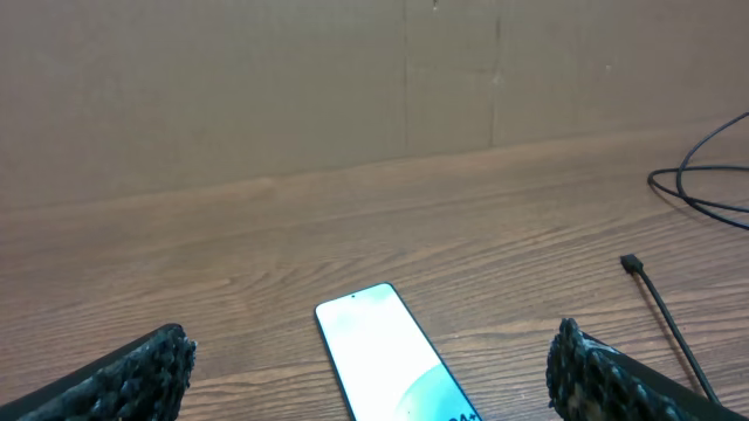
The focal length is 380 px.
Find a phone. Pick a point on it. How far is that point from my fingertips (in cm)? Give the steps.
Where the fingertips would meet: pixel (371, 345), depth ~ 9.5 cm
Phone: pixel (396, 380), depth ~ 26.7 cm
Ahead = object depth - fingertip depth = 26.7 - 9.5 = 17.2 cm
Right of the fingertips ~ 1.5 cm
Down from the fingertips ~ 8.6 cm
Straight-line distance = sqrt(ahead**2 + right**2 + down**2) = sqrt(17.2**2 + 1.5**2 + 8.6**2) = 19.3 cm
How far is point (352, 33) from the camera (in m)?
0.542
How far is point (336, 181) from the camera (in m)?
0.579
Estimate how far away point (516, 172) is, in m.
0.562
